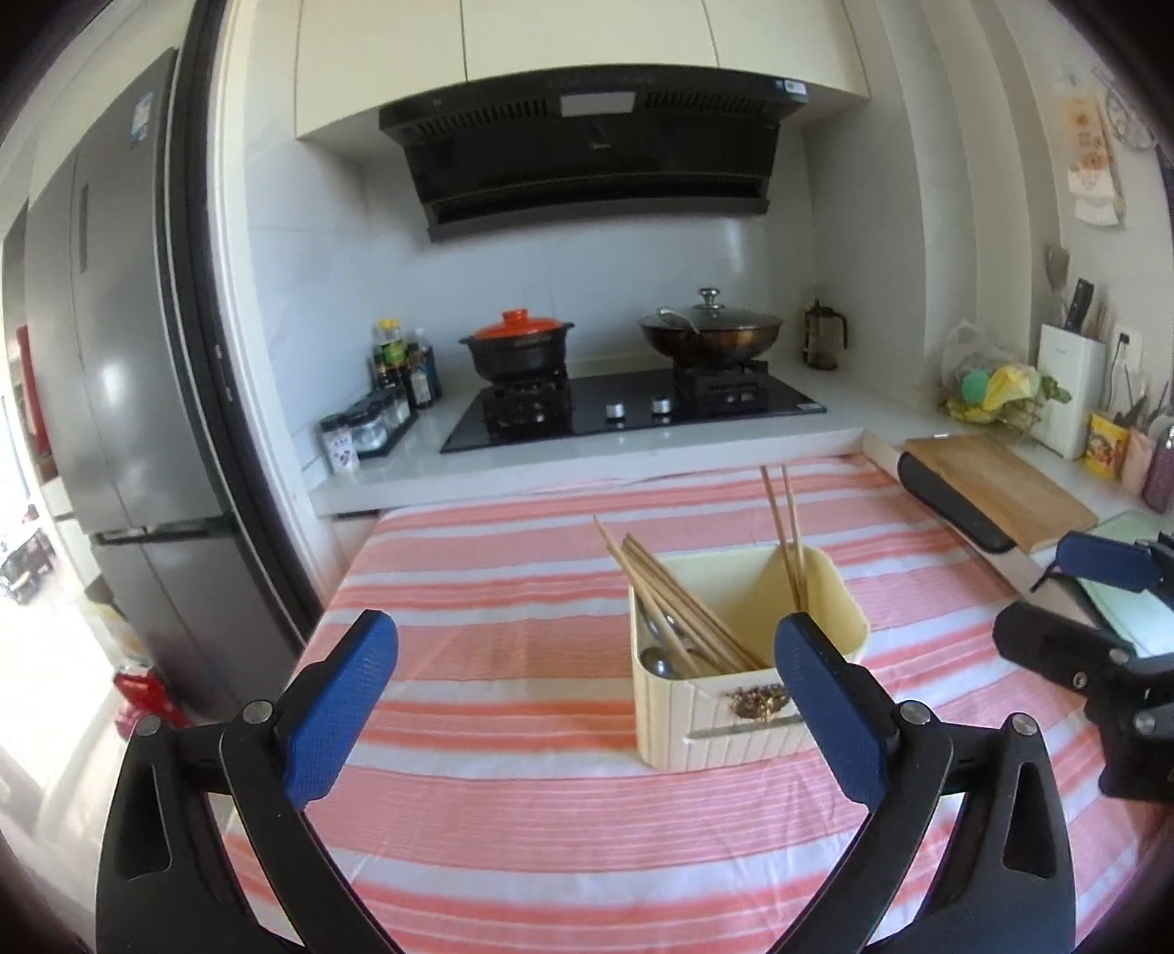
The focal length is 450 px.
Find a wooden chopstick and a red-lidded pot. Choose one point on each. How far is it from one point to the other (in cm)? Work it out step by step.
Wooden chopstick: at (789, 555), depth ≈ 33.9 cm
Red-lidded pot: at (515, 349), depth ≈ 86.7 cm
Offset in the image plane ≈ 44.5 cm
Depth offset = 86.7 - 33.9 = 52.8 cm
Distance = √(offset in the image plane² + depth offset²) = √(44.5² + 52.8²) = 69.1 cm
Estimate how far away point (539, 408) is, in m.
0.912
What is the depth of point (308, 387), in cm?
74.5
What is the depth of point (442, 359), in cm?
118.5
